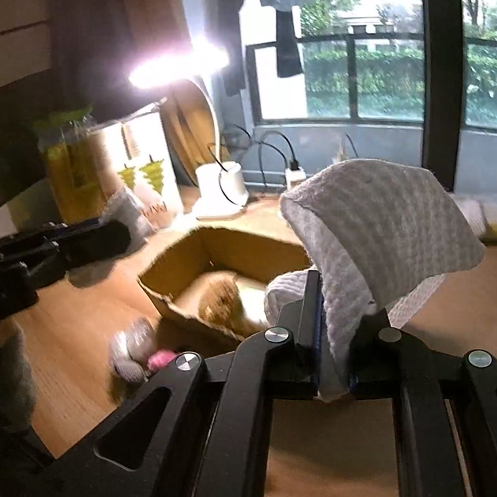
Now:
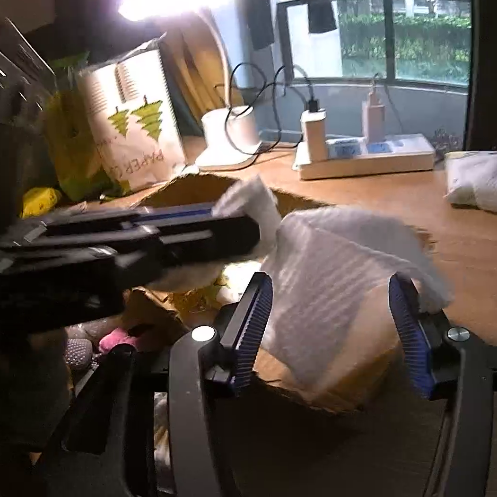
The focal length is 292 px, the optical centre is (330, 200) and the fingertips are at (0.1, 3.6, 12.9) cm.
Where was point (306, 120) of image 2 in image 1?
[290, 179]
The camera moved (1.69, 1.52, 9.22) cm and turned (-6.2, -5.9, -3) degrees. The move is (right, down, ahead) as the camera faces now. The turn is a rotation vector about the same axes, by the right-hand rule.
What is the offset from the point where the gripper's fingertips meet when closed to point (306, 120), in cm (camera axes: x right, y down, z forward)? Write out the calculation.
In image 1: (290, 179)
Lens distortion: too large to triangulate
Depth ≈ 35.1 cm
Right of the camera ≈ -3.0 cm
Down from the camera ≈ -9.9 cm
From the fingertips = (right, down, depth) - fingertips = (-3.0, -9.9, 35.1) - (0.1, 3.6, 12.9) = (-3.1, -13.5, 22.2) cm
If I closed now, would that point be between the fingertips? no
